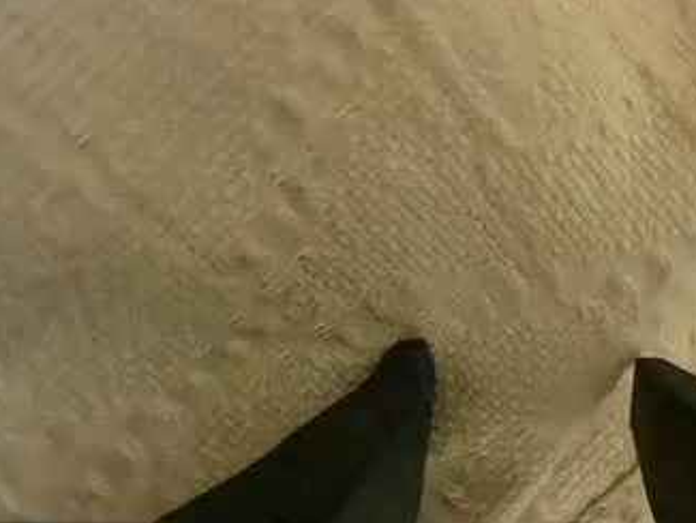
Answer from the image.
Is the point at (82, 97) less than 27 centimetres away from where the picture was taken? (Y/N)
Y
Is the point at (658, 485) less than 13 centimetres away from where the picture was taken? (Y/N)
Y
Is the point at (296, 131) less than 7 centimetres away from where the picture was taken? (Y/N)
N
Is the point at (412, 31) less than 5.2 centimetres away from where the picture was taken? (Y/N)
N
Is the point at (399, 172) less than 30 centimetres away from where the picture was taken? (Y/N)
Y
